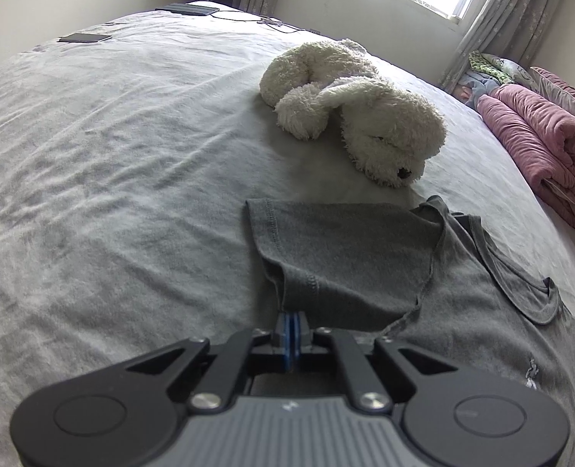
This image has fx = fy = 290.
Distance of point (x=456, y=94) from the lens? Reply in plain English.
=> Point (x=456, y=94) sits 1.618m from the camera.
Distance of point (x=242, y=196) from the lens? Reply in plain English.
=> Point (x=242, y=196) sits 0.243m from the camera.
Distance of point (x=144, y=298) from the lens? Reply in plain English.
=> Point (x=144, y=298) sits 0.160m from the camera.
